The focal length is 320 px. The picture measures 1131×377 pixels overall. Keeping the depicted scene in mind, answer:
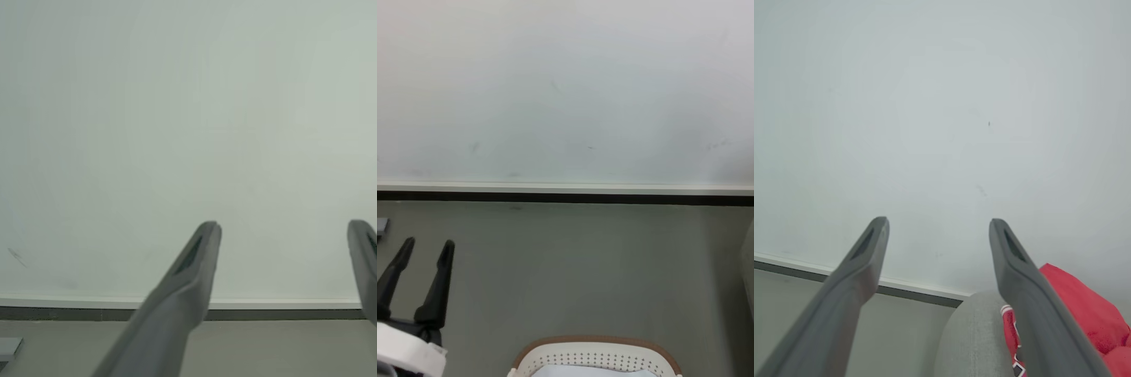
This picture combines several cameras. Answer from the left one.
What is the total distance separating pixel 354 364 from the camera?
0.66m

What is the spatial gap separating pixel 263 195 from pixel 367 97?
289mm

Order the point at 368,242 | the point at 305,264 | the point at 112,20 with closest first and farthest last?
the point at 368,242 < the point at 112,20 < the point at 305,264

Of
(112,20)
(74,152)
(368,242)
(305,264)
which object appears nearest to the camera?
(368,242)

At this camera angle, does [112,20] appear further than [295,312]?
No

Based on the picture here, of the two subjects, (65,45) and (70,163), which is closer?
(65,45)

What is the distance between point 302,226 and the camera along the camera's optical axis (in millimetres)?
678

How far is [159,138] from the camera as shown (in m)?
0.62

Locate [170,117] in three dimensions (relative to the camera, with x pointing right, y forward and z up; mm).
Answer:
(-28, 606, 129)

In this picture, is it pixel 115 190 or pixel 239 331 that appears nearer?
pixel 115 190

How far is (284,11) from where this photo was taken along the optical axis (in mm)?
522

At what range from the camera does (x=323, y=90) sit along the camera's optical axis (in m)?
0.56

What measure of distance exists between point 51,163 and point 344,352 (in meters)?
0.76

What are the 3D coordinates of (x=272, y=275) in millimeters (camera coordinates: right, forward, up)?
(198, 736, -210)

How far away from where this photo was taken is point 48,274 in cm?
75.1

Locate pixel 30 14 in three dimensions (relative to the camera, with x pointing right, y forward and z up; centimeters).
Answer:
(-23.5, 56.3, 26.6)

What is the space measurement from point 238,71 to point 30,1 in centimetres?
32.9

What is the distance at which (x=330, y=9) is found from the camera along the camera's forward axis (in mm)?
512

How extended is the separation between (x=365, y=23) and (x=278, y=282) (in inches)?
23.10

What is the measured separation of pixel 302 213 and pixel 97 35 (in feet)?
1.65

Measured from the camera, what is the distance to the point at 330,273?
0.73 metres

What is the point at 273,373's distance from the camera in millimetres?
652

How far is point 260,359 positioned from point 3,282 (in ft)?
1.89
